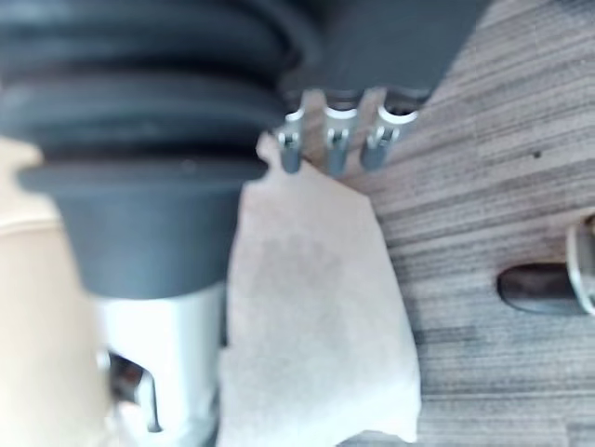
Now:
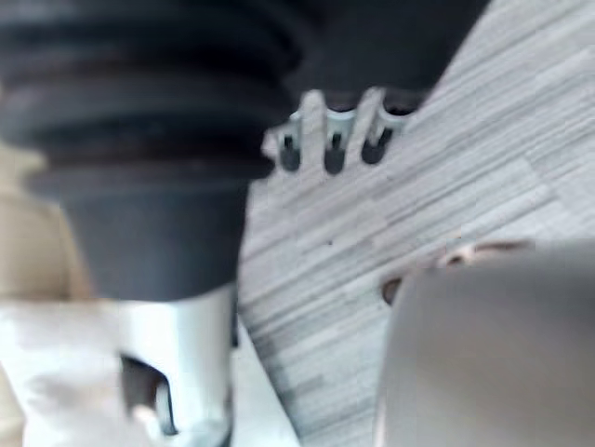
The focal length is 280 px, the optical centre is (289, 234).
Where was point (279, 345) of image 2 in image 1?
[416, 274]
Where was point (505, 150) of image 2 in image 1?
out of view
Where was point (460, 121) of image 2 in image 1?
out of view
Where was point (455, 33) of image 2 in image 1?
on the gripper
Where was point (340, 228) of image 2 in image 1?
[557, 140]
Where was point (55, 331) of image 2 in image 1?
hidden
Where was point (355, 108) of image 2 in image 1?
on the gripper
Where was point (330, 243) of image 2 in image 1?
[534, 158]
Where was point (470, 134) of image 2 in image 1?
out of view
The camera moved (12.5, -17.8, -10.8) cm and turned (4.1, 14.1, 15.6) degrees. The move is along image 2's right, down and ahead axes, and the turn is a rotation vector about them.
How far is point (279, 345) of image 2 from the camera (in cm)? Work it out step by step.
Match in image 1: (416, 274)
Lens distortion: small
With the camera's turn undone = (416, 274) rotated by (-4.1, -14.1, -15.6) degrees = (349, 266)
Parallax in y = 266 - 345 = -79 px
Pixels from centre = 266 - 234 = 32 px
Depth = (focal length × move down - pixels from centre × move ahead) / parallax = (280 × (-17.8) - 32 × (-10.8)) / (-79) = (-4984 - (-345.6)) / (-79) = -4638.4 / (-79) = 58.7 cm
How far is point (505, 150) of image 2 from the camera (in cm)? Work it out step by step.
Match in image 1: out of view, so can't triangulate
Estimated depth ≈ 53.4 cm
